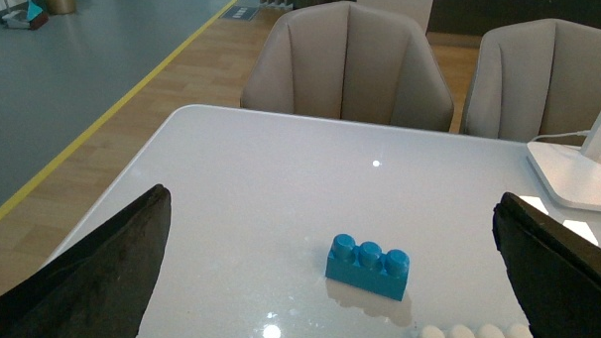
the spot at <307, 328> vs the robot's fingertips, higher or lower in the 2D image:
lower
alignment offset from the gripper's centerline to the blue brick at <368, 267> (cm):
right 7.5 and down 30.2
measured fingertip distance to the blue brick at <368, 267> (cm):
38.5
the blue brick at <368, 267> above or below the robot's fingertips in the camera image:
below
